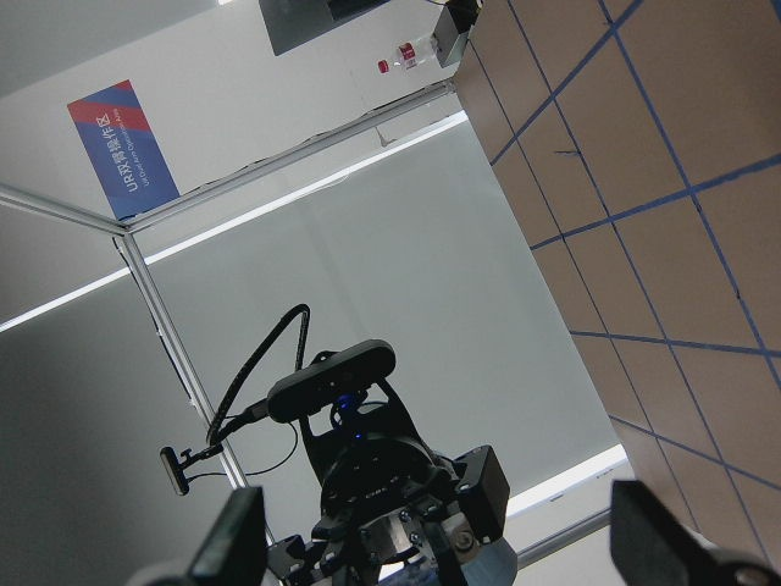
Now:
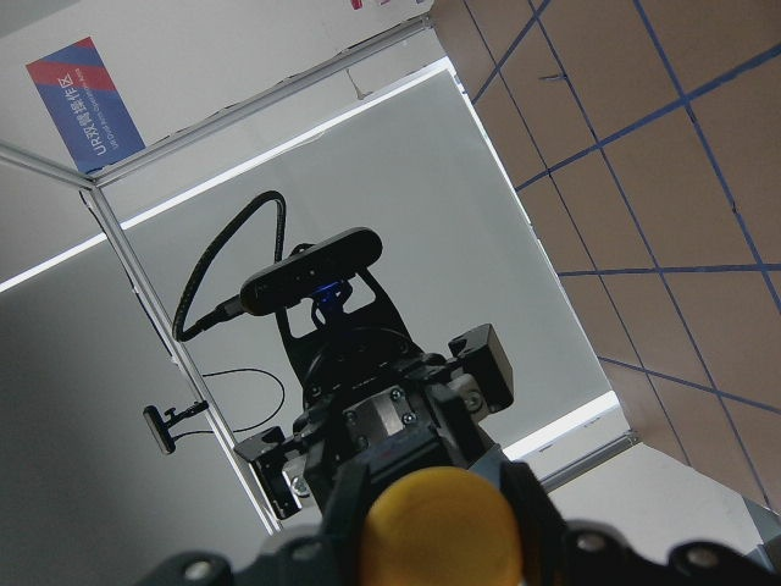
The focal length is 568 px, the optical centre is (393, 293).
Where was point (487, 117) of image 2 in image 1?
[505, 180]
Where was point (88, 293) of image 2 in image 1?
[112, 324]
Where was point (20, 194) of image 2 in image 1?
[53, 227]
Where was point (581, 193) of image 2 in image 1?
[593, 260]
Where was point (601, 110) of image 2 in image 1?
[612, 188]
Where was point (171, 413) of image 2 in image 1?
[187, 454]
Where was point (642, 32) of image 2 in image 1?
[651, 125]
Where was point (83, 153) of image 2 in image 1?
[116, 188]
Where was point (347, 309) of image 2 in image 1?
[362, 410]
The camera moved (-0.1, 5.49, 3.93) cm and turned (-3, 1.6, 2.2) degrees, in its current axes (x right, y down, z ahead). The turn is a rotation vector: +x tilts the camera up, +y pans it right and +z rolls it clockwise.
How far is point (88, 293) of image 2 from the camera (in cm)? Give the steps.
Match in image 1: (112, 324)
Lens distortion: small
Without the rotation = (112, 324) rotated by (3, -1.6, -2.2) degrees = (93, 306)
Parallax in y = 306 - 293 = 13 px
Pixels from centre = 306 - 293 = 13 px
Depth = (focal length * move down - pixels from centre * move ahead) / parallax = (568 * 5.49 - 13 * 3.93) / 13 = (3118.32 - 51.09) / 13 = 3067.23 / 13 = 235.9 cm
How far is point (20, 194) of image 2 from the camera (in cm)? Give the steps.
Match in image 1: (53, 227)
Lens distortion: small
Without the rotation = (53, 227) rotated by (3, -1.6, -2.2) degrees = (26, 209)
Parallax in y = 209 - 194 = 15 px
Pixels from centre = 209 - 293 = -84 px
Depth = (focal length * move down - pixels from centre * move ahead) / parallax = (568 * 5.49 - (-84) * 3.93) / 15 = (3118.32 - (-330.12)) / 15 = 3448.44 / 15 = 229.9 cm
